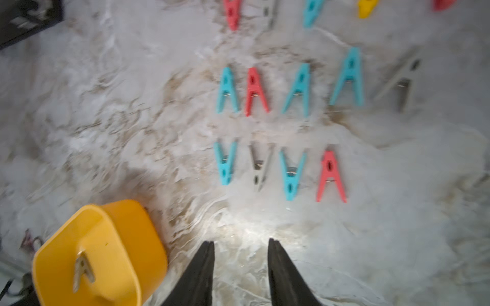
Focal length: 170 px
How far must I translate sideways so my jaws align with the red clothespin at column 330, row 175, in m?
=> Right by 0.097 metres
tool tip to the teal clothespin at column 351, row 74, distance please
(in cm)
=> Approx. 18.7 centimetres
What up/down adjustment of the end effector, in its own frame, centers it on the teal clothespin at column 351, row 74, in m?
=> Up by 0.075 metres
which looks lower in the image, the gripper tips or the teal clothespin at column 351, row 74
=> The gripper tips
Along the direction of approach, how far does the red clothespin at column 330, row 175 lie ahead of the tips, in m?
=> Approx. 0.096 metres
